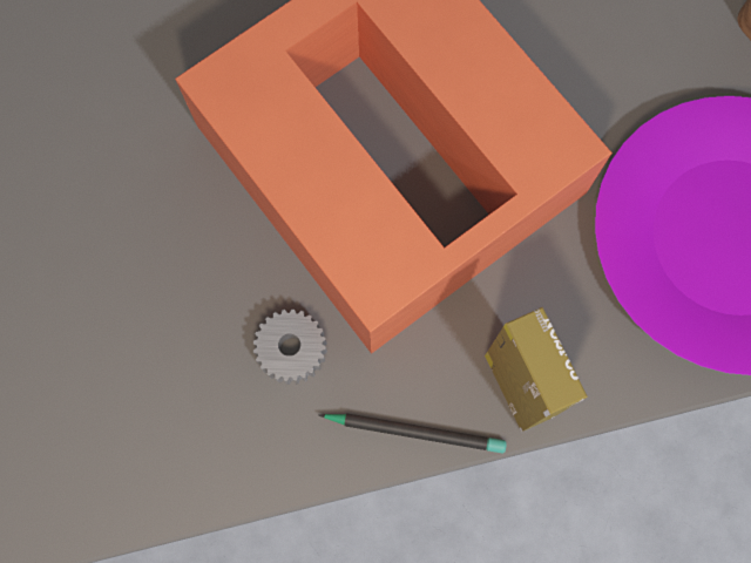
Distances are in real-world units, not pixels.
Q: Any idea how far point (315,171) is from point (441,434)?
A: 6.6 inches
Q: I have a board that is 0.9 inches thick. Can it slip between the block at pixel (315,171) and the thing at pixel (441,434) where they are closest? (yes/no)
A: yes
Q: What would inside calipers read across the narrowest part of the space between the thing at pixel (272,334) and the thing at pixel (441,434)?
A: 0.8 inches
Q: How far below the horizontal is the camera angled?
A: 76°
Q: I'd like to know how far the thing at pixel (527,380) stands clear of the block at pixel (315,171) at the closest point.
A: 1.7 inches
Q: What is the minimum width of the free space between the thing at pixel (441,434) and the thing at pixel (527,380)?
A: 0.4 inches
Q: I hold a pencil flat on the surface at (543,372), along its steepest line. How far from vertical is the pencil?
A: 90°
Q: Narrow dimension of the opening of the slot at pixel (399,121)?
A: 2.0 inches
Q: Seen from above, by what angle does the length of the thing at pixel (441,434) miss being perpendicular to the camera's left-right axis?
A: 80°
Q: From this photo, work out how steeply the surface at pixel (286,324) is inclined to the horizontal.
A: 0°
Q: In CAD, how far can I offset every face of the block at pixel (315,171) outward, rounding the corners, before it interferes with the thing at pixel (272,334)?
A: 0.6 inches
